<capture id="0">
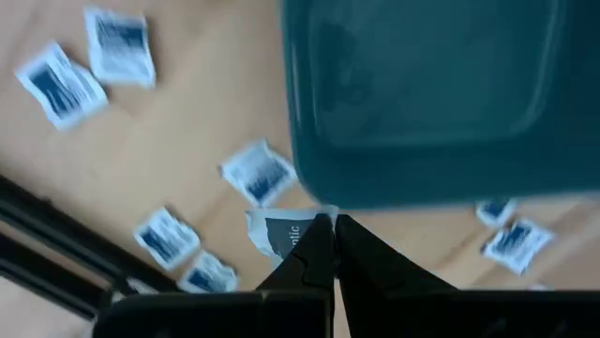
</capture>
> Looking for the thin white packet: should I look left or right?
Left
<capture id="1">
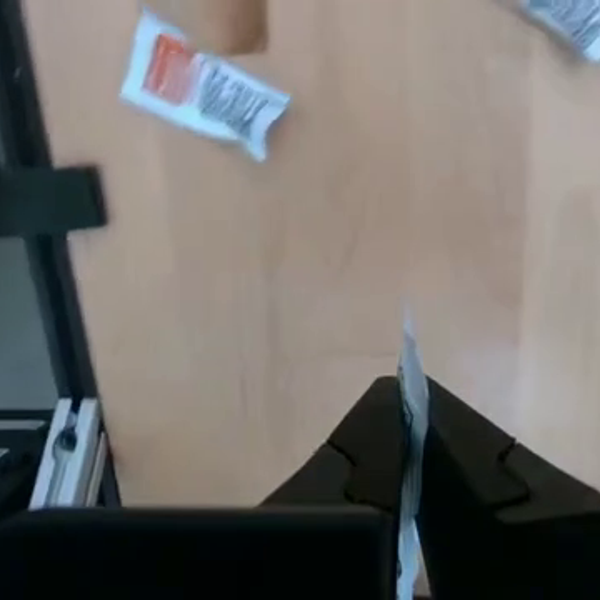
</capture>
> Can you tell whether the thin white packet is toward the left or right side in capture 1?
Left
